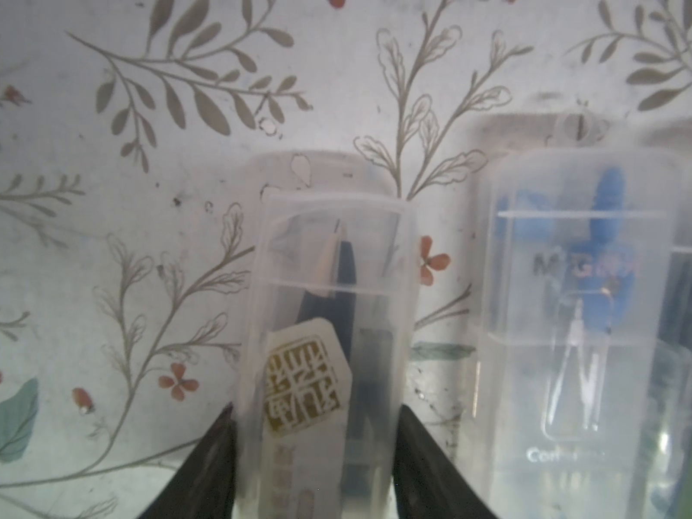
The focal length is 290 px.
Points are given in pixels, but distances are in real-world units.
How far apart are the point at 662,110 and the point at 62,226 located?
0.577 feet

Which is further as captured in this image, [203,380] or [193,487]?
[203,380]

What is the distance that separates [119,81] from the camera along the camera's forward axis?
0.076 metres

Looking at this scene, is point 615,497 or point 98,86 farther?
point 615,497

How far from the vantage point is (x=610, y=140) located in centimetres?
8.9

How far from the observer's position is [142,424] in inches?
3.57

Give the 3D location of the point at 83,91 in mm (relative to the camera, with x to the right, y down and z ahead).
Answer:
(-74, -45, 76)

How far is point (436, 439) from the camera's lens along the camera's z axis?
3.79 inches

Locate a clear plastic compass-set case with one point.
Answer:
[331, 278]

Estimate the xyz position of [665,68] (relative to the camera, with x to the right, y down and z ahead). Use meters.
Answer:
(0.087, -0.049, 0.087)

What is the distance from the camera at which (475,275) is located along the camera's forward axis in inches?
3.57

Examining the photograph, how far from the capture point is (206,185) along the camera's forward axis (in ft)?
0.270

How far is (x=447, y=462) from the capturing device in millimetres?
72

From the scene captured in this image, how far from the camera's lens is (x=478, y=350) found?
92 millimetres

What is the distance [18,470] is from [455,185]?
6.61 inches

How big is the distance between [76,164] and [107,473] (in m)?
0.095

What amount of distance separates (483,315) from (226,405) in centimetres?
8.3
